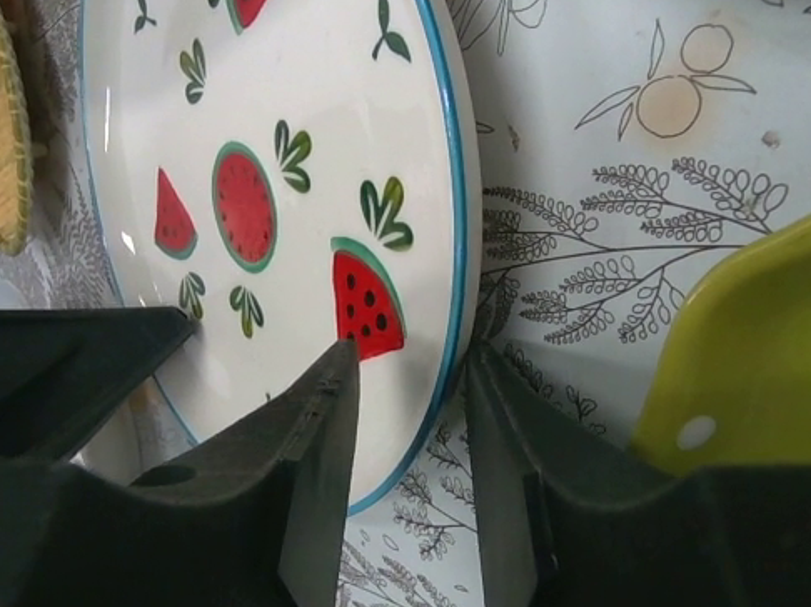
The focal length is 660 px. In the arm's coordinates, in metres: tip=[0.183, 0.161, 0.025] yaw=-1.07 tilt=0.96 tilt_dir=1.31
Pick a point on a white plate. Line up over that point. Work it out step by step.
White plate: at (281, 139)
Going straight down, the gripper lands at: (438, 346)
Offset right in the image ≈ -0.064 m
Offset up in the image ≈ 0.045 m
Image right, in the arm's axes = (cos(yaw), sin(yaw)) = (cos(-1.07), sin(-1.07)) = (0.480, -0.877)
Image up, in the arm's axes = (-sin(yaw), cos(yaw)) = (0.877, 0.480)
Move = offset right × image right + offset up × image up = -0.064 × (0.480, -0.877) + 0.045 × (0.877, 0.480) = (0.009, 0.078) m
Goal = tip + move = (0.183, 0.161) + (0.009, 0.078) = (0.192, 0.239) m
Length of the move = √(0.009² + 0.078²) = 0.079 m
Lined up to begin with (within 0.02 m)? 0.079 ≥ 0.02, so no
